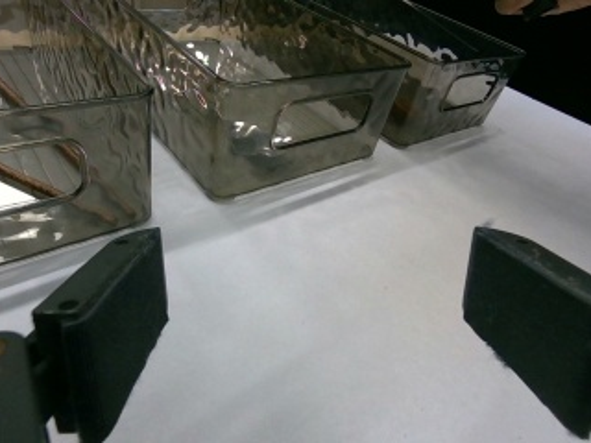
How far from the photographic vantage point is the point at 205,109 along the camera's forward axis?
21.6 centimetres

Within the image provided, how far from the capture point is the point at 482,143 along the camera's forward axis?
0.396 meters

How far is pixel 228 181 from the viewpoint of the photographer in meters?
0.237

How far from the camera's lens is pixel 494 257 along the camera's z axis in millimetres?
88

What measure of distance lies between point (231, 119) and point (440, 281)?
149mm

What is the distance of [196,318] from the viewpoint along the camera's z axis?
0.181 metres

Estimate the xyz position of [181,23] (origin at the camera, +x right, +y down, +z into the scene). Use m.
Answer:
(-0.121, -0.212, 0.422)

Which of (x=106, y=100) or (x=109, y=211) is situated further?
(x=109, y=211)

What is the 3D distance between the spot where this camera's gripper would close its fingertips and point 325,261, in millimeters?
114

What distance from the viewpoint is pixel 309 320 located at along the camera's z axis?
0.193m

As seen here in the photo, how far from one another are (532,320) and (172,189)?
0.211m

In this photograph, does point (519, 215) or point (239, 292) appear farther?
point (519, 215)

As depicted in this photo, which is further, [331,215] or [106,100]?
[331,215]

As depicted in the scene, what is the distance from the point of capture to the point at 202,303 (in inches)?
7.38

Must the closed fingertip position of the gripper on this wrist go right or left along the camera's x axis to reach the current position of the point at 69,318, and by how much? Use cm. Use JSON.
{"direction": "left", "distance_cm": 4.2}

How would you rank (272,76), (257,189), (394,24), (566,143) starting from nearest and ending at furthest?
(257,189) < (272,76) < (566,143) < (394,24)

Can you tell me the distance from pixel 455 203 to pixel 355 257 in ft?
0.370

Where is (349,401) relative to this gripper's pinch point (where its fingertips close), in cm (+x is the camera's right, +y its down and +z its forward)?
(1.6, 6.7, 5.3)

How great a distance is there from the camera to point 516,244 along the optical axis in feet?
0.285

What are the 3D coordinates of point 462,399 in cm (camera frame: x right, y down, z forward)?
(7.4, 7.9, 17.8)

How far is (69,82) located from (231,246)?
17.5 cm

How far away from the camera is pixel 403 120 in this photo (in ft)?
1.107

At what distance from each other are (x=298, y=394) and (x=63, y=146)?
20.1 centimetres

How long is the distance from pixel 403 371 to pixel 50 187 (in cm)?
20.5

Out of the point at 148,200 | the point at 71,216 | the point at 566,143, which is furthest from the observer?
the point at 566,143

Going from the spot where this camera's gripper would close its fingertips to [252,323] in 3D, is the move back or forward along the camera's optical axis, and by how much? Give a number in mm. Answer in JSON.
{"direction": "forward", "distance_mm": 72}

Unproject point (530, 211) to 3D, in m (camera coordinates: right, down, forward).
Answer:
(0.183, -0.008, 0.316)
